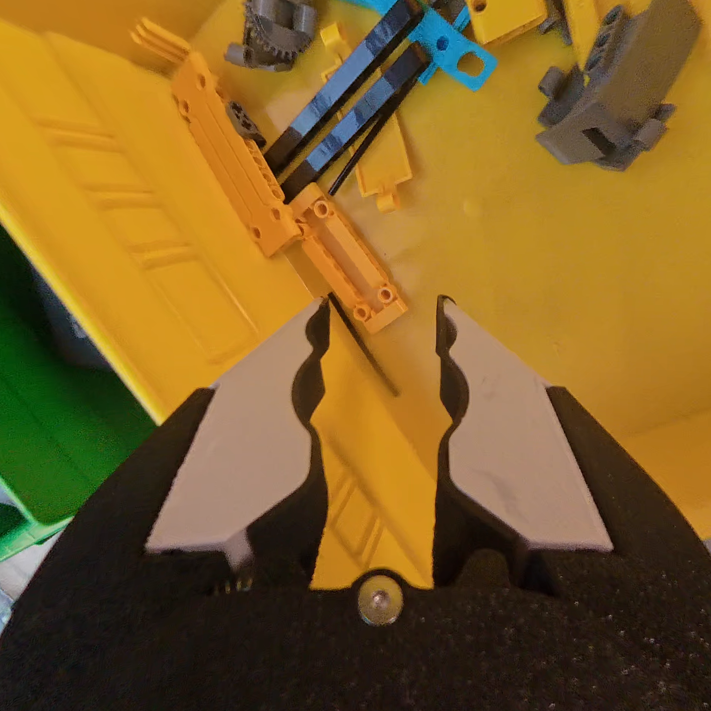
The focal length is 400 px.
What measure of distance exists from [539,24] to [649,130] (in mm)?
54

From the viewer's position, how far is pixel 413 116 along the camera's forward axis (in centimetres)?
16.4

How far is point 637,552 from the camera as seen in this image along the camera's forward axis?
0.192 feet

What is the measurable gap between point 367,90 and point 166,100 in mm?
97

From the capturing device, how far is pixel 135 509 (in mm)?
72

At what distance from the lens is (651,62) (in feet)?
0.389

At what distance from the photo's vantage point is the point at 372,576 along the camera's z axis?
0.058m

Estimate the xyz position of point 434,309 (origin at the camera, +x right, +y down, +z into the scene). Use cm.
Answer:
(4.0, -2.3, 19.3)

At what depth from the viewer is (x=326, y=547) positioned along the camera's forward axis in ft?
0.501

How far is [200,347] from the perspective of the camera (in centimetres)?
14.8

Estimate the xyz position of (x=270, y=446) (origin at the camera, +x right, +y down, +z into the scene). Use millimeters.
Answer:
(-16, 18, 81)

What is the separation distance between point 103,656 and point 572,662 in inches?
2.25

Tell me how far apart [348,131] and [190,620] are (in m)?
0.168

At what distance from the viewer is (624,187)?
148 millimetres

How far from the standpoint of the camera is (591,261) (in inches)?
6.33

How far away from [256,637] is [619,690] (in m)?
0.042

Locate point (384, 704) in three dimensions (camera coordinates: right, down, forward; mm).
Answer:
(4, 38, 44)
